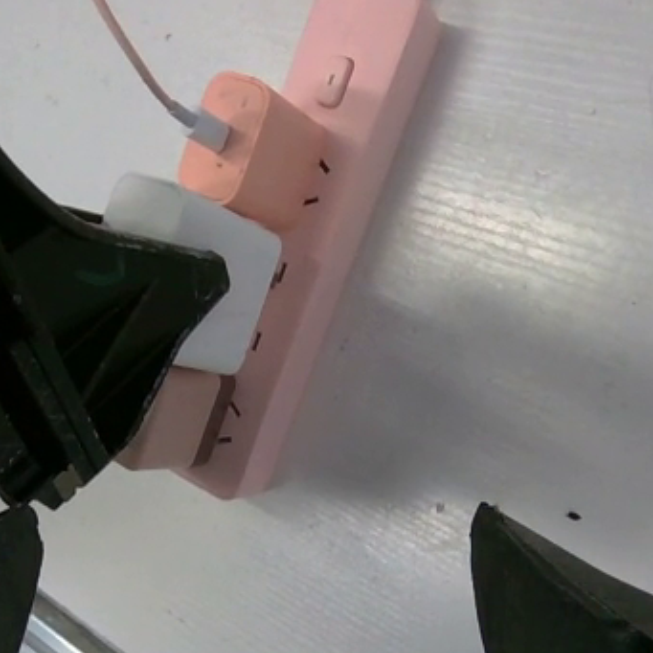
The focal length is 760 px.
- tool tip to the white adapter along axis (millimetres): 116
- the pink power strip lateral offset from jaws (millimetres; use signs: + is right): 38
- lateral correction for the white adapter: left
